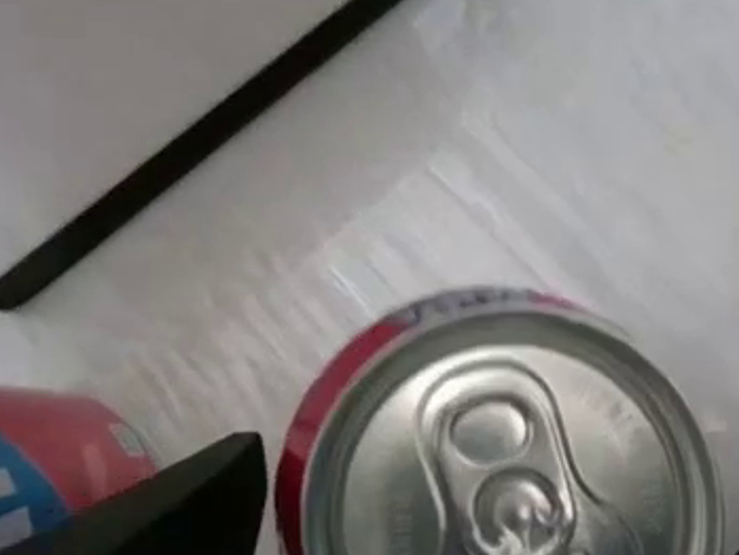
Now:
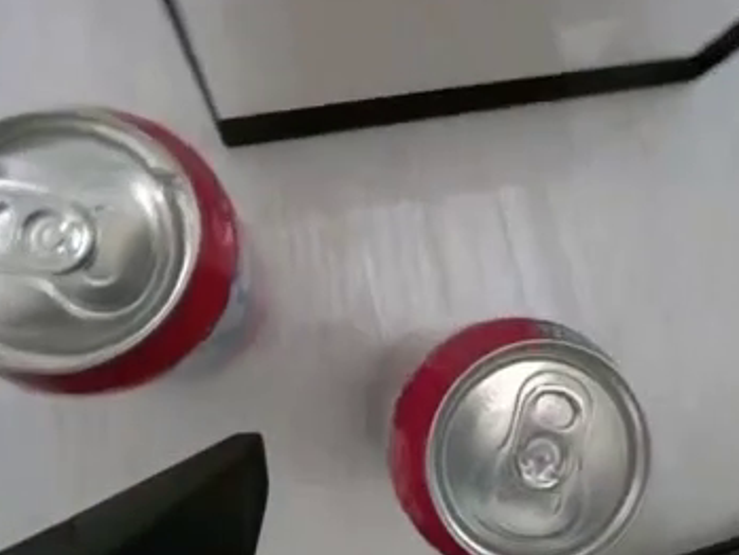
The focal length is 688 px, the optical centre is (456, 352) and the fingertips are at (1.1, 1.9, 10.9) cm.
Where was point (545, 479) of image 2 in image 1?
[535, 549]
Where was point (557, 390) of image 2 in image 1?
[477, 397]
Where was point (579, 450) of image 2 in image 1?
[568, 466]
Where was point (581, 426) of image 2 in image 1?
[547, 428]
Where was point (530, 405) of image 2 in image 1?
[446, 445]
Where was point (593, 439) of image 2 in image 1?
[582, 435]
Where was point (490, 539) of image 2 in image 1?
out of view
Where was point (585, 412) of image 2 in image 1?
[540, 402]
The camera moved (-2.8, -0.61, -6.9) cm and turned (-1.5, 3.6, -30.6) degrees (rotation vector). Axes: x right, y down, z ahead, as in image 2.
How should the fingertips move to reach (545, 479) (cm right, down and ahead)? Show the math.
In image 1: (535, 549)
Lens distortion: small
Corrected for the turn = (535, 549) rotated by (1.5, -3.6, 30.6) degrees = (388, 532)
Shift in x = 388 - 545 = -157 px
Pixels from centre = 388 - 456 = -68 px
Depth = (focal length * move right - pixels from centre * move ahead) / shift = (688 * (-2.8) - (-68) * (-6.9)) / (-157) = (-1926.4 - 469.2) / (-157) = -2395.6 / (-157) = 15.3 cm
Right of the camera = (x - centre x) * depth / focal length = (545 - 456) * 15.3 / 688 = 2.0 cm
Down from the camera = (y - centre y) * depth / focal length = (479 - 352) * 15.3 / 688 = 2.8 cm
From the fingertips = (right, down, depth) - fingertips = (2.0, 2.8, 15.3) - (1.1, 1.9, 10.9) = (0.9, 0.9, 4.4) cm
Between the fingers? no
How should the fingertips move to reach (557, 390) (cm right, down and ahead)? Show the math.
In image 1: (477, 397)
Lens distortion: small
Corrected for the turn = (477, 397) rotated by (1.5, -3.6, 30.6) degrees = (415, 373)
Shift in x = 415 - 557 = -142 px
Pixels from centre = 415 - 456 = -41 px
Depth = (focal length * move right - pixels from centre * move ahead) / shift = (688 * (-2.8) - (-41) * (-6.9)) / (-142) = (-1926.4 - 282.9) / (-142) = -2209.3 / (-142) = 15.6 cm
Right of the camera = (x - centre x) * depth / focal length = (557 - 456) * 15.6 / 688 = 2.3 cm
Down from the camera = (y - centre y) * depth / focal length = (390 - 352) * 15.6 / 688 = 0.9 cm
From the fingertips = (right, down, depth) - fingertips = (2.3, 0.9, 15.6) - (1.1, 1.9, 10.9) = (1.2, -1.0, 4.7) cm
Between the fingers? no
